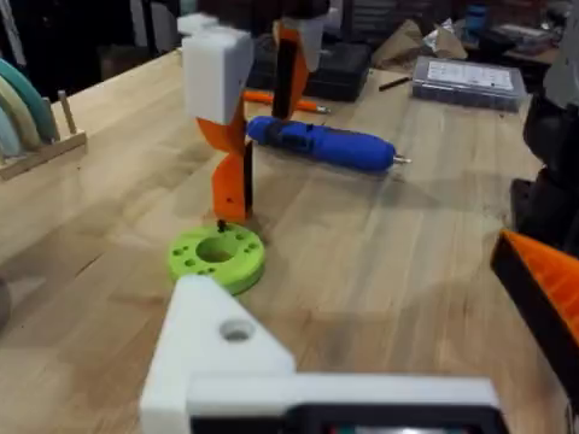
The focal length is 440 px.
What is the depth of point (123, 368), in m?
0.321
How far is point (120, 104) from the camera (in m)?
0.715
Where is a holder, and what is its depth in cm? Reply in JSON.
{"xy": [9, 168], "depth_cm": 51.6}
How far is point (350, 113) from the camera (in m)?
0.732
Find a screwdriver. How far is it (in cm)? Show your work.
Position in the image: (360, 151)
Edges: (325, 161), (332, 127)
Span in pixels = sqrt((332 - 325)^2 + (161 - 127)^2) = 35 px
Real span ≈ 4.4 cm
Depth = focal length * real span / span in pixels = 440 * 4.4 / 35 = 55.3 cm
